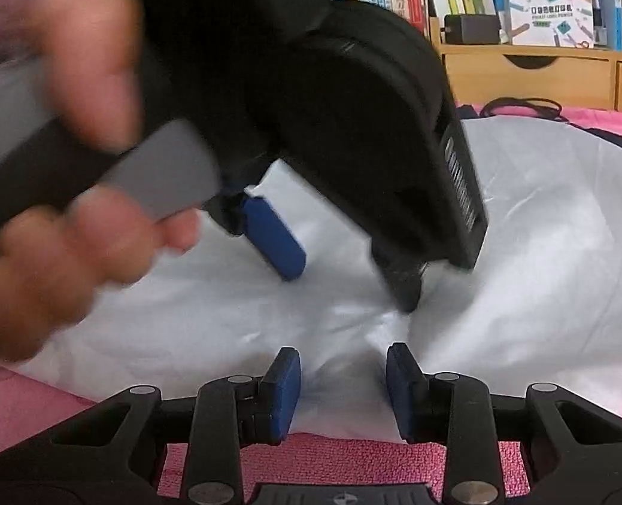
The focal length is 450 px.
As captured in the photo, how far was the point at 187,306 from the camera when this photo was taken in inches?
7.97

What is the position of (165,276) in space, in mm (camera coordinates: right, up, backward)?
(-76, -12, -227)

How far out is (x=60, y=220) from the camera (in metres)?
0.076

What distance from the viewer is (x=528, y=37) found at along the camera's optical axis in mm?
472

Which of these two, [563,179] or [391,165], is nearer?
[391,165]

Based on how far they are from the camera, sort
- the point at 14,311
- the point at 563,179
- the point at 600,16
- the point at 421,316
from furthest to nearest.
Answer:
the point at 600,16, the point at 563,179, the point at 421,316, the point at 14,311

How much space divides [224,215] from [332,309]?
60 millimetres

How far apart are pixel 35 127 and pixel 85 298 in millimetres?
38

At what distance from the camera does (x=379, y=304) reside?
0.610ft

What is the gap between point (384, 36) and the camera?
0.085 metres

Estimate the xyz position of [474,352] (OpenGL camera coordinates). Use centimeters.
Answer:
(5.8, -3.6, -15.1)

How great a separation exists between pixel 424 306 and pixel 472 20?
46.4 centimetres

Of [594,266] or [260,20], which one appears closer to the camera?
[260,20]

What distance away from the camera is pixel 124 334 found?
191 mm

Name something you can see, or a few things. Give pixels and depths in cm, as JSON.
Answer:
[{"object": "bookshelf", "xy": [605, 6], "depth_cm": 43.9}]

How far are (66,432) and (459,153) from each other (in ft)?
0.363

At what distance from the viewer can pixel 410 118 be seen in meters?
0.091

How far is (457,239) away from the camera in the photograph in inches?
4.86
